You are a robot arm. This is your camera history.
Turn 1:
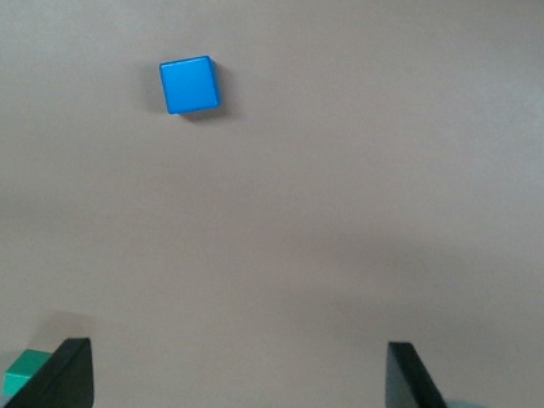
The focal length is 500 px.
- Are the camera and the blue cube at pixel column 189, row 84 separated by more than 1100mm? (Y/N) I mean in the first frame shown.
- N
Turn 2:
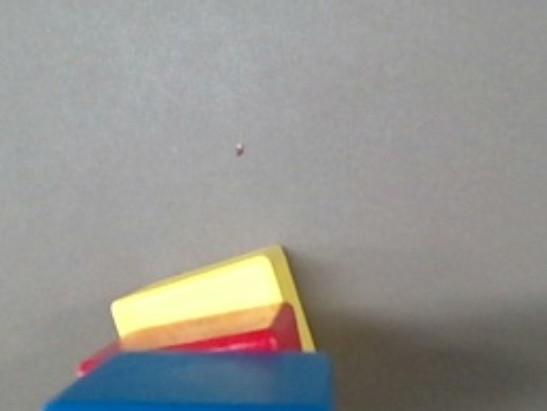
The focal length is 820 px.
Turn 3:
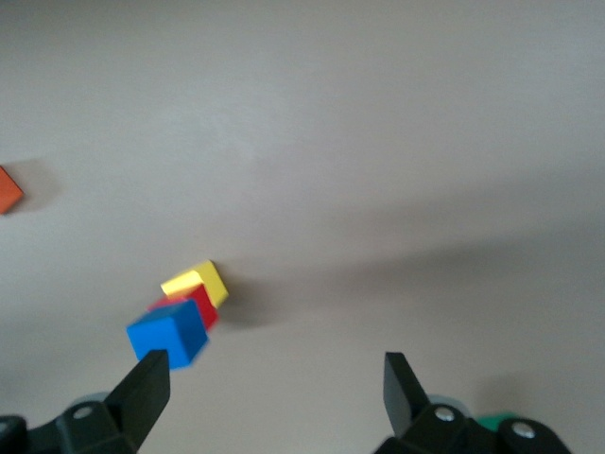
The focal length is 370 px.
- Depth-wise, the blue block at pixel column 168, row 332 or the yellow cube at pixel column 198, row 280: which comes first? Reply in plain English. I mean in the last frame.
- In the depth comparison of the blue block at pixel column 168, row 332 and the yellow cube at pixel column 198, row 280, the closer one is the blue block.
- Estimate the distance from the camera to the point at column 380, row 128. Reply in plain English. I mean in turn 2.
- The distance between the camera and the point at column 380, row 128 comes out to 283mm.
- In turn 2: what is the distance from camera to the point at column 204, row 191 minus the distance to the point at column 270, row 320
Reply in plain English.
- Seen from the camera, the point at column 204, row 191 lies further off than the point at column 270, row 320 by about 81mm.
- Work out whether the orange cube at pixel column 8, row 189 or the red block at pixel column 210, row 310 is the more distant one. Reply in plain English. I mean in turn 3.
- Between the orange cube at pixel column 8, row 189 and the red block at pixel column 210, row 310, the one lying at greater depth is the orange cube.
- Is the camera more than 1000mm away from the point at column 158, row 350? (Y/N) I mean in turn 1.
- N
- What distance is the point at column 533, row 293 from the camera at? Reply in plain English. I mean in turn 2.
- From the lens, the point at column 533, row 293 is about 278mm away.
